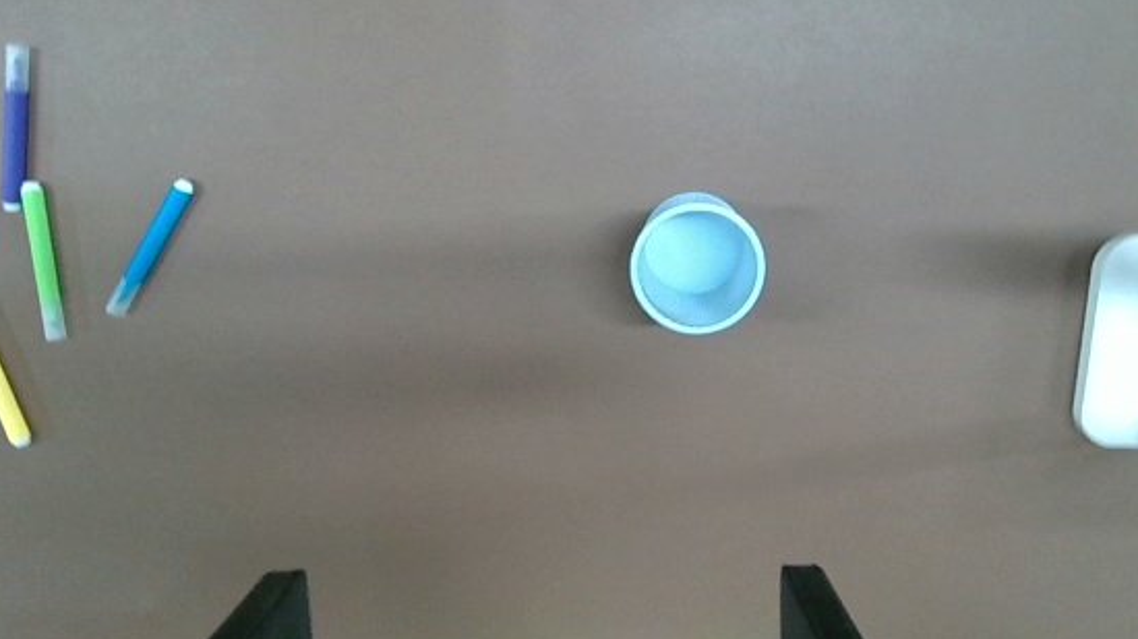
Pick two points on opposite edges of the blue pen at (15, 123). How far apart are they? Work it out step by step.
Actual size: about 13.3 cm
Edges: (13, 212), (17, 44)
Size in pixels = sqrt((17 - 13)^2 + (212 - 44)^2) = 168 px
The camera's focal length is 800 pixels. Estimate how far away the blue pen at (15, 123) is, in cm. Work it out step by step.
Distance = focal length * actual size / size in pixels = 800 * 13.3 / 168 = 63.3 cm
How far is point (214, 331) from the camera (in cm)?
67.4
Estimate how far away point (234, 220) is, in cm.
65.2
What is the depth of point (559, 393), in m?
0.667
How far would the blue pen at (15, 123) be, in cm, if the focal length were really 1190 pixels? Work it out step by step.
Distance = focal length * actual size / size in pixels = 1190 * 13.3 / 168 = 94.2 cm
